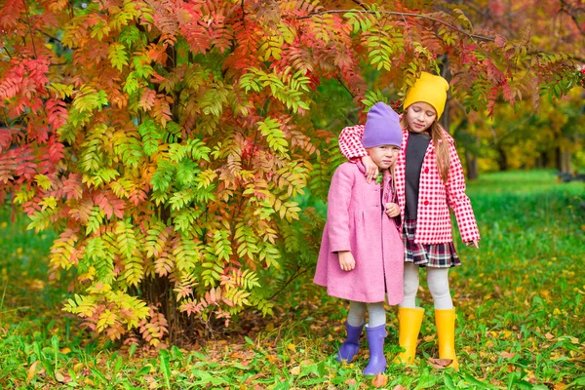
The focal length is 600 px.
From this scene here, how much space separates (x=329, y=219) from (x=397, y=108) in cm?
90

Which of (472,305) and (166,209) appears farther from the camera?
(472,305)

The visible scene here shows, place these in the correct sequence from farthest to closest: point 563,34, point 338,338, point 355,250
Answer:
point 563,34 > point 338,338 > point 355,250

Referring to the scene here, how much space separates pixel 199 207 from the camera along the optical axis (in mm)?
3721

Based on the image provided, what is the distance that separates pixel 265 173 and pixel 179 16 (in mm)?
1014

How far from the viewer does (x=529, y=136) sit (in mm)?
23828

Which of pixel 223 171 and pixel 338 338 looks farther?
pixel 338 338

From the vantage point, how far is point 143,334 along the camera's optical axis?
3787 millimetres

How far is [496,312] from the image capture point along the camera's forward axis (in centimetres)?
460

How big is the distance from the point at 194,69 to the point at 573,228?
550 centimetres

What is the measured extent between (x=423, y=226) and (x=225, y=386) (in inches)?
57.1

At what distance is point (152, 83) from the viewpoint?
3.78 m

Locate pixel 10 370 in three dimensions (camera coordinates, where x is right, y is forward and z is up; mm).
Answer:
(-1669, 3562, -1035)

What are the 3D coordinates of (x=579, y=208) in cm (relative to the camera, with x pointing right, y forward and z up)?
(366, 767, -17)

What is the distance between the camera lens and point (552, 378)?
134 inches

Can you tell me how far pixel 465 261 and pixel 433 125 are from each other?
3063 millimetres

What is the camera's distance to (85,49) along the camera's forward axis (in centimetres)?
351

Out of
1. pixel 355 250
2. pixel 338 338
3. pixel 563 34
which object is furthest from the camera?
pixel 563 34

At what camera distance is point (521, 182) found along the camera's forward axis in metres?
18.1

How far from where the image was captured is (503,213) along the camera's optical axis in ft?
28.8

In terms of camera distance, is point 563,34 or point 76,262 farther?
point 563,34

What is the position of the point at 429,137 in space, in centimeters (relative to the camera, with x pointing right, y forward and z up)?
(80, 354, 33)

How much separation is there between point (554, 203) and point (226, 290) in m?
6.82
